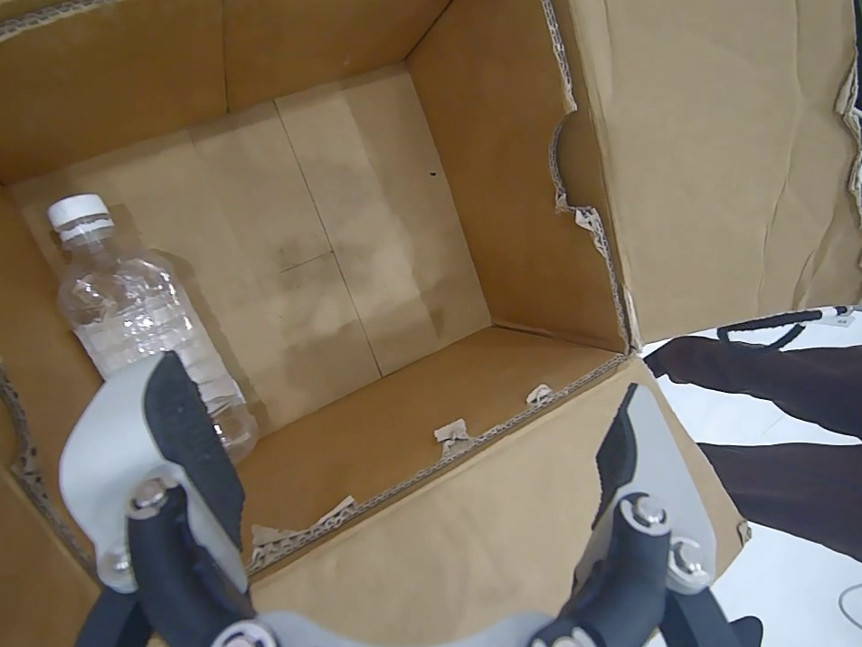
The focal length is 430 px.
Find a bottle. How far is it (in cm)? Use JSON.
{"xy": [124, 304], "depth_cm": 25.5}
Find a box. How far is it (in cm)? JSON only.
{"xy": [446, 148], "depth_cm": 33.7}
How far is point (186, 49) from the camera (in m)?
0.193
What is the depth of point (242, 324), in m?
0.319
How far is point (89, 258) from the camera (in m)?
0.248
